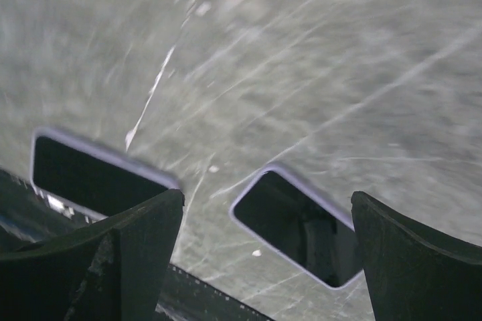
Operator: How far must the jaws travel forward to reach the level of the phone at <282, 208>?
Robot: Roughly 6.4 cm
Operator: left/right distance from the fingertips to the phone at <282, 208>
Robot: 1.1 cm right
